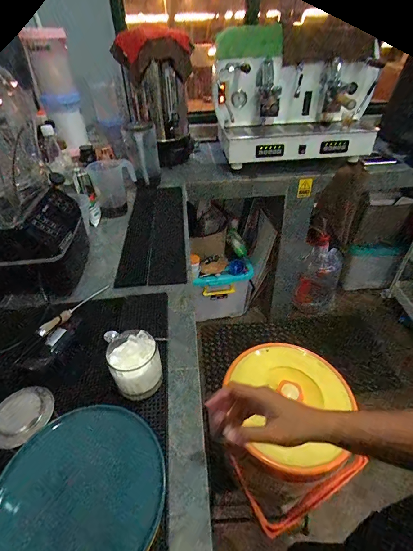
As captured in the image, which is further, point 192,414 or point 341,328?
point 341,328

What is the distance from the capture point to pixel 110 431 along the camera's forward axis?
0.43 metres

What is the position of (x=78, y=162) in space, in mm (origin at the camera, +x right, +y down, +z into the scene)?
(-475, -419, 1097)

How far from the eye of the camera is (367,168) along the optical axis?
1.56m

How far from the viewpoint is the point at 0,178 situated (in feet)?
2.10

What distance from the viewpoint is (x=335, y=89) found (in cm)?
125.3

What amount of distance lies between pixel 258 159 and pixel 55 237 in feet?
3.25

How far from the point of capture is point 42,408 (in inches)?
18.19

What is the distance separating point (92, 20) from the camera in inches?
56.16

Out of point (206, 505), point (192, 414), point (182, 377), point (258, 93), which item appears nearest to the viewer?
point (206, 505)

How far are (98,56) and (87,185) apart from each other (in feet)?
3.18

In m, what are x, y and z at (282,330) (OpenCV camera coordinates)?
(0.485, 0.353, 1.898)

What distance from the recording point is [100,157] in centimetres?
107.7

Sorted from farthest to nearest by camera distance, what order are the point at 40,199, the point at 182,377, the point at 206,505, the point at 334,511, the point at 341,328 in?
the point at 341,328 → the point at 40,199 → the point at 182,377 → the point at 206,505 → the point at 334,511

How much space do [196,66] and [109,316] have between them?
62.82 inches

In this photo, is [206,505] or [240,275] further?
[240,275]

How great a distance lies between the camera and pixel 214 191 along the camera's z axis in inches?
61.75

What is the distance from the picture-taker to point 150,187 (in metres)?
1.21

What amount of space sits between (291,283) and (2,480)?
1630mm

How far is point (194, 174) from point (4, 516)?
1437 mm

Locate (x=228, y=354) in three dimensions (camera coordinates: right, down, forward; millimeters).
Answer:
(131, 472, 1773)

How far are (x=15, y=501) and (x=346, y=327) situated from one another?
1.51 m

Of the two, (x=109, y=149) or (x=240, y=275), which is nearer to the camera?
(x=109, y=149)
